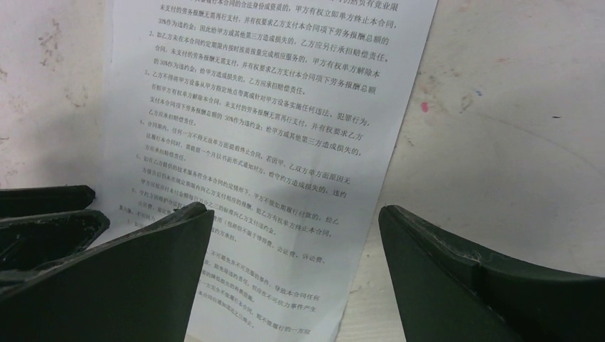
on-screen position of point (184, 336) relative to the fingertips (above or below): below
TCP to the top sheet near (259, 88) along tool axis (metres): 0.081
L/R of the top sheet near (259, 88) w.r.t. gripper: left
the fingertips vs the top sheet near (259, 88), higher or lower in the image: lower
